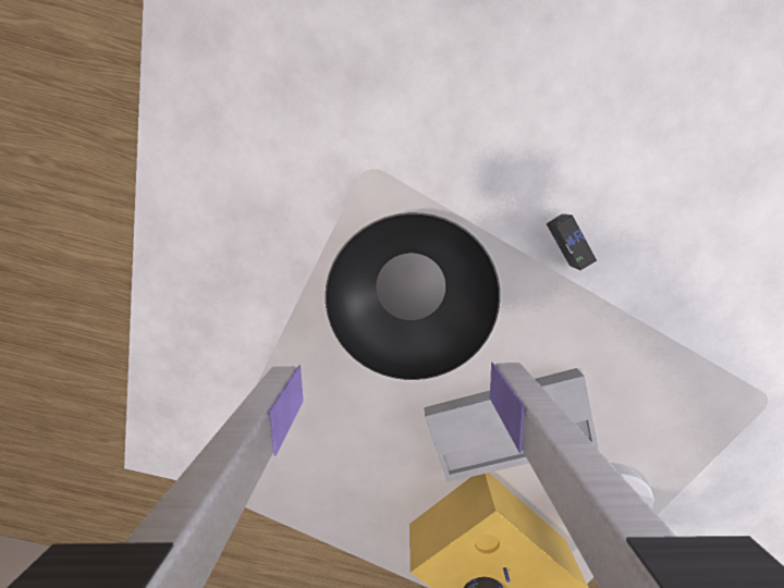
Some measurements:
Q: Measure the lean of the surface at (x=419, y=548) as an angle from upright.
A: 0 degrees
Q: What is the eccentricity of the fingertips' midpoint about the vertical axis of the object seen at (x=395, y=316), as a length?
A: 2 centimetres
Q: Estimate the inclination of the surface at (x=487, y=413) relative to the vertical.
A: 90 degrees
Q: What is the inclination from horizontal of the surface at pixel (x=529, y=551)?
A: 0 degrees
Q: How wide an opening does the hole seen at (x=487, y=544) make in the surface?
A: 3 centimetres
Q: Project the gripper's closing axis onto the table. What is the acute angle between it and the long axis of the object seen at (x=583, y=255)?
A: 57 degrees
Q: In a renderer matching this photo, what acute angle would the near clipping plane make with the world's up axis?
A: 74 degrees
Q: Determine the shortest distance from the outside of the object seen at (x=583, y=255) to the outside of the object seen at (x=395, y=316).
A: 7 centimetres
